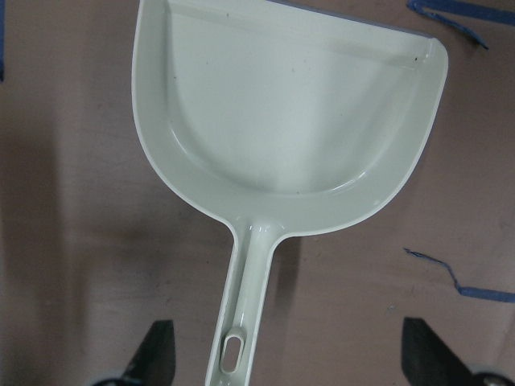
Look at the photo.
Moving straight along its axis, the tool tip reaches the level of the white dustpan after 16.8 cm.
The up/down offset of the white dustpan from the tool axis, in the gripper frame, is 10.4 cm up.
